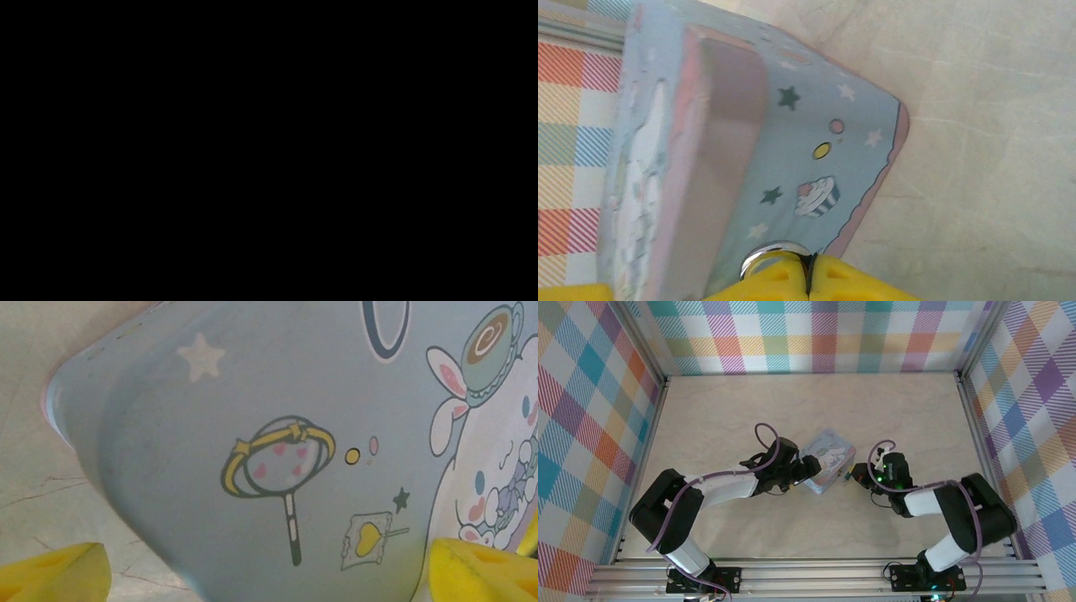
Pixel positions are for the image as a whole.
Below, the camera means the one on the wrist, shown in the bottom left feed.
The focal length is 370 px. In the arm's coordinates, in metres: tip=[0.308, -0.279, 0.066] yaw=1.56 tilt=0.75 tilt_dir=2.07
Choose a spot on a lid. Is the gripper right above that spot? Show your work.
Lid: pixel (277, 410)
Spot straight below the gripper: (264, 560)
Offset right in the image ≈ -0.008 m (measured parallel to the ground, though from here the point appears right of the landing spot)
Offset up in the image ≈ 0.040 m
Image right, in the arm's axes = (cos(yaw), sin(yaw)) = (cos(1.56), sin(1.56)) = (0.011, 1.000)
Image up, in the arm's axes = (-sin(yaw), cos(yaw)) = (-1.000, 0.011)
Move = offset right * image right + offset up * image up = -0.008 * (0.011, 1.000) + 0.040 * (-1.000, 0.011) = (-0.040, -0.008) m
Goal = tip + move = (0.308, -0.279) + (-0.040, -0.008) = (0.268, -0.287) m
Distance to move = sqrt((-0.040)^2 + (-0.008)^2) = 0.041 m
Lined up (within 0.02 m)? 0.041 >= 0.02, so no
